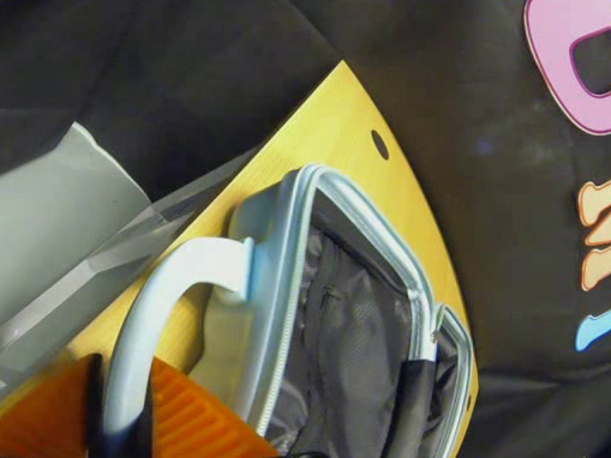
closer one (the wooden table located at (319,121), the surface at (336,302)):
surface at (336,302)
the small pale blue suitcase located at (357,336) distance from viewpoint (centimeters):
26.6
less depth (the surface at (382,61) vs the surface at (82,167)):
surface at (382,61)
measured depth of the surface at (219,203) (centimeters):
23.7
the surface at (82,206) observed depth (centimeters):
85.6
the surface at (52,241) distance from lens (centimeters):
76.3
